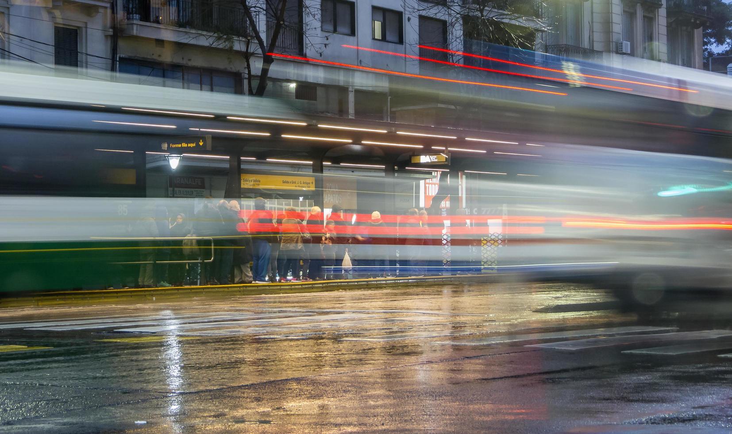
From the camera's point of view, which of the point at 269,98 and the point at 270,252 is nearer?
the point at 269,98

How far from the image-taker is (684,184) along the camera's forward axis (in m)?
10.4

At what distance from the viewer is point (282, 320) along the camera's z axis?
11.9 metres

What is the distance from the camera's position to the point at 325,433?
5211 millimetres

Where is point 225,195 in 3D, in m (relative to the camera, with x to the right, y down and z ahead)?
(-2.44, -0.38, 16.03)

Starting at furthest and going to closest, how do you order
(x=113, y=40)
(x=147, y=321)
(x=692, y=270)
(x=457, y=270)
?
(x=113, y=40)
(x=457, y=270)
(x=147, y=321)
(x=692, y=270)

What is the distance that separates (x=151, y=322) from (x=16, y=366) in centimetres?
400

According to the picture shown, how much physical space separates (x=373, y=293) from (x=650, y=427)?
1284 cm

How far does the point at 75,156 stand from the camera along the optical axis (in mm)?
13672

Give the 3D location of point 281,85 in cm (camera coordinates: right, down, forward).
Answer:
(-275, -430, 3008)

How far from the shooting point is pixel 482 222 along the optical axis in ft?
67.5

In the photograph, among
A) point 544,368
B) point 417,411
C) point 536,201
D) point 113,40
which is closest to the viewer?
point 417,411

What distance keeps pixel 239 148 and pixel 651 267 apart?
789 centimetres

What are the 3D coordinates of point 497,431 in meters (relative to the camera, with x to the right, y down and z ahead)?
(0.74, 1.21, 5.20)

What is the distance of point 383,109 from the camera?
1797 centimetres

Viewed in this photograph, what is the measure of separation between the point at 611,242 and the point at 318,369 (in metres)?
4.58

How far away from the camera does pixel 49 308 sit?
15180 millimetres

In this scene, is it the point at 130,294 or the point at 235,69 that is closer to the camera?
the point at 130,294

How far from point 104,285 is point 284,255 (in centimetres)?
563

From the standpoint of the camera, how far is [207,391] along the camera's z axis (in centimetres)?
661

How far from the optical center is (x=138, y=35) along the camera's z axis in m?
28.9

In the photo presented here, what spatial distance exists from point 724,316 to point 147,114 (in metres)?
9.00
